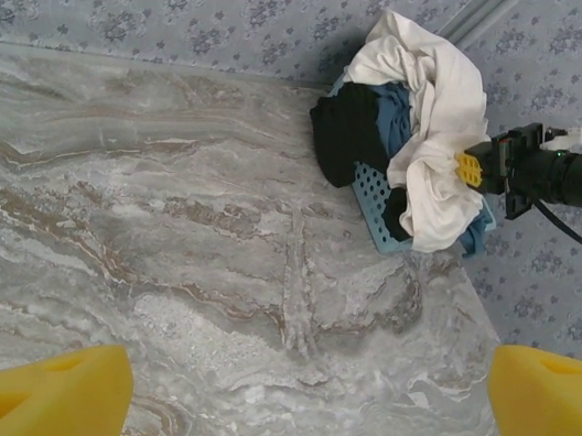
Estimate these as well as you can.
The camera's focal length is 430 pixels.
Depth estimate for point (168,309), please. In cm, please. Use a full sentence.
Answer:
In this image, the depth of point (168,309) is roughly 43.1cm.
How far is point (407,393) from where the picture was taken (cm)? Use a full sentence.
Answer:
From where the picture was taken, point (407,393) is about 54.4cm away.
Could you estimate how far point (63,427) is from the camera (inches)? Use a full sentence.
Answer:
Point (63,427) is at a depth of 2.9in.
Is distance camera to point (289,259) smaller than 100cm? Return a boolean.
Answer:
True
